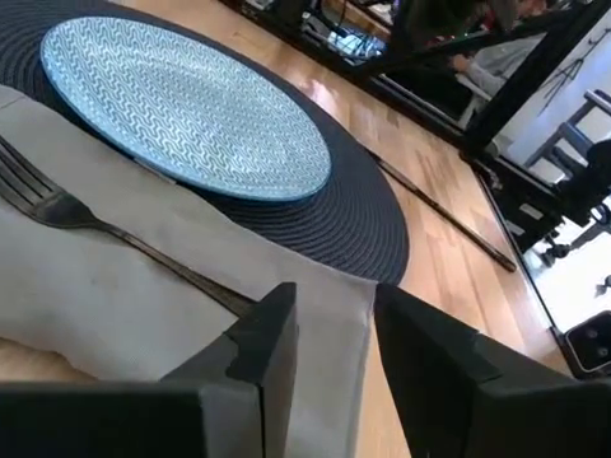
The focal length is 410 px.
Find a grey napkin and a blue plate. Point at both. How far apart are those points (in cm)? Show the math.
Grey napkin: at (46, 275), depth ≈ 16.4 cm
Blue plate: at (181, 108), depth ≈ 30.1 cm
Gap across the image ≈ 10.9 cm
Depth gap = 30.1 − 16.4 = 13.7 cm
Distance = √(gap across the image² + depth gap²) = √(10.9² + 13.7²) = 17.5 cm
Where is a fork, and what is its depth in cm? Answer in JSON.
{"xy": [85, 218], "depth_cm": 19.3}
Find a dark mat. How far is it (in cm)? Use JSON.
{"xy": [327, 218], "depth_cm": 31.0}
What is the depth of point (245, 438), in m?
0.046
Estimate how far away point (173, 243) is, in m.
0.208
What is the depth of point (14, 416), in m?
0.033
